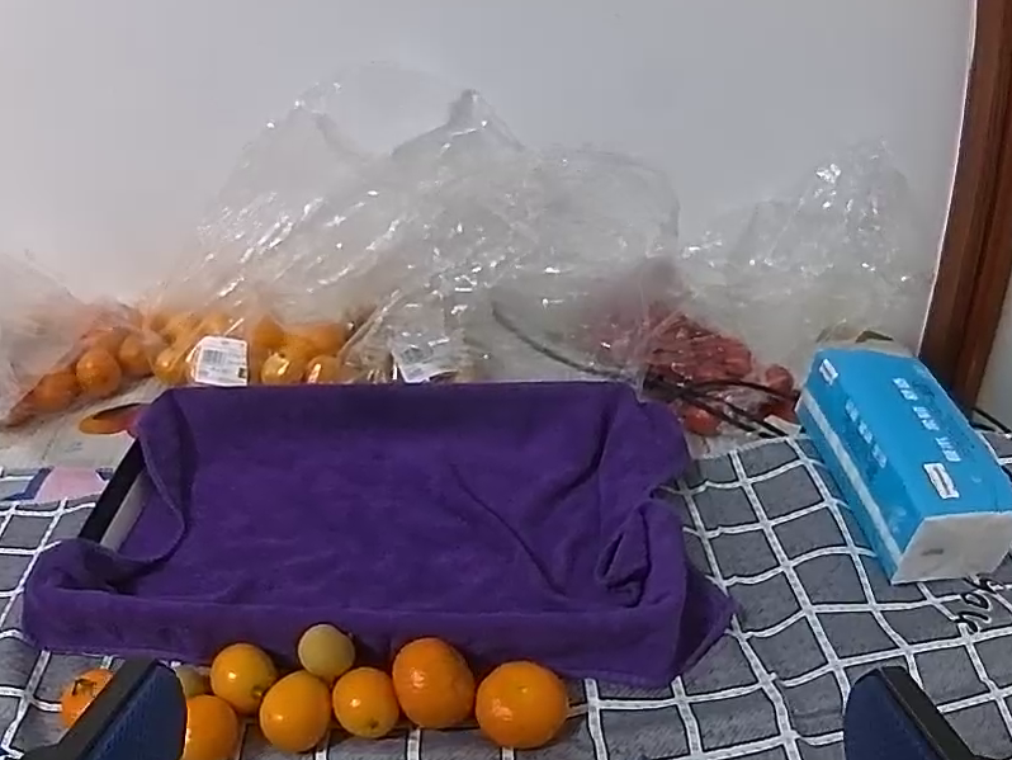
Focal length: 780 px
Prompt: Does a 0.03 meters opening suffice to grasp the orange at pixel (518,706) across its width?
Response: No.

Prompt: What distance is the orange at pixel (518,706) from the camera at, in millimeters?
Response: 325 millimeters or so.

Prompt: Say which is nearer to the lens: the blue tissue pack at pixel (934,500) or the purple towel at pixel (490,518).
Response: Pretty sure it's the blue tissue pack.

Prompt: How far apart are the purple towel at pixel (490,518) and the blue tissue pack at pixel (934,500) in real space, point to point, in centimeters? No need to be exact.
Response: Estimated: 25 centimeters.

